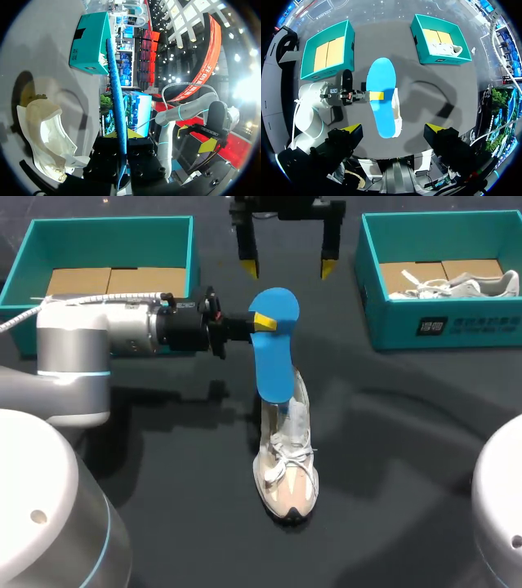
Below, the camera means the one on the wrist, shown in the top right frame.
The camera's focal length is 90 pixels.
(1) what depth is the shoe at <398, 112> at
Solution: Looks like 0.379 m.
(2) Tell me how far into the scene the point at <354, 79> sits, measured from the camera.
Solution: The depth is 0.463 m.
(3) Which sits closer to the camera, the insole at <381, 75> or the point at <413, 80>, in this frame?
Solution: The insole at <381, 75> is closest.
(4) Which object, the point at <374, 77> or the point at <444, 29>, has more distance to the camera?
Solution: Farther: the point at <444, 29>
